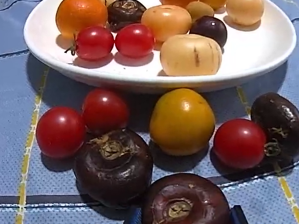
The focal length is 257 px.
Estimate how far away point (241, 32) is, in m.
0.245
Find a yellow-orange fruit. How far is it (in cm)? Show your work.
Pixel: (182, 121)
Opposite edges: (167, 154), (196, 92)
Span in pixels = √((196 - 167)² + (154 - 92)²) = 68 px
Actual span ≈ 3.8 cm
Distance = focal length × actual span / span in pixels = 257 × 3.8 / 68 = 14.4 cm
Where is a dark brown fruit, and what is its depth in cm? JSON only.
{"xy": [186, 215], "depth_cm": 11.3}
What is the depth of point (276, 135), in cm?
13.7
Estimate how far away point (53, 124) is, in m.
0.129
